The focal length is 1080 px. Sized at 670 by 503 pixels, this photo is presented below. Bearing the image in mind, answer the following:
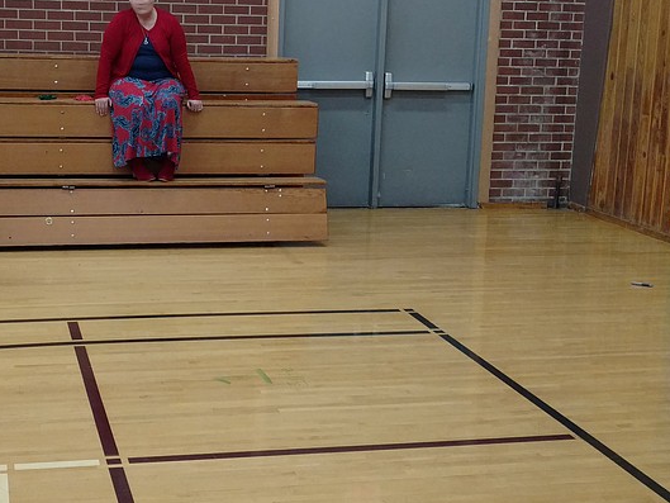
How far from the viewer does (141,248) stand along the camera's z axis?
269 inches

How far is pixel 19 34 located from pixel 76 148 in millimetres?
1463

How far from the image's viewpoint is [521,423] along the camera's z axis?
161 inches

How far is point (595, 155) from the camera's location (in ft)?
28.7

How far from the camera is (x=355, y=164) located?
865 centimetres

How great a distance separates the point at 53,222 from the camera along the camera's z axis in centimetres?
664

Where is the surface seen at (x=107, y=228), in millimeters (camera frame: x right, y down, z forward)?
(-1437, -142, 6735)

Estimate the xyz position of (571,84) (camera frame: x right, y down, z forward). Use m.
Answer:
(1.90, -1.36, 8.96)

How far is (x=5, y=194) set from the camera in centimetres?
651

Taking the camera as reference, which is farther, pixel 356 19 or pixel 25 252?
pixel 356 19

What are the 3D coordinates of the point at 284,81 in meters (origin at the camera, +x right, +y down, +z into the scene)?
(-0.34, -1.15, 7.31)

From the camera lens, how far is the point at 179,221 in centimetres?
685

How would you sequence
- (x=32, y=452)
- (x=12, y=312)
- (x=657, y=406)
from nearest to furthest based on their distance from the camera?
1. (x=32, y=452)
2. (x=657, y=406)
3. (x=12, y=312)

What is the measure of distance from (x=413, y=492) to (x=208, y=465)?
66 centimetres

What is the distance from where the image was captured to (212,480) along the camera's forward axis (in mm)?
3424

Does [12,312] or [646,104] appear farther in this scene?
[646,104]

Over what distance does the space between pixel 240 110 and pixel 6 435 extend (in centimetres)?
366

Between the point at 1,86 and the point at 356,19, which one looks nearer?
the point at 1,86

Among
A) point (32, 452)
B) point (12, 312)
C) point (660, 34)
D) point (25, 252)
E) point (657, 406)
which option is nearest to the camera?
point (32, 452)

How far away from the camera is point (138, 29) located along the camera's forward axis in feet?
21.6

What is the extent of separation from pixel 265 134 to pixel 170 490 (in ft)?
13.2

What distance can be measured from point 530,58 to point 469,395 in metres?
5.03

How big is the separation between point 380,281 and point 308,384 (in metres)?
1.92
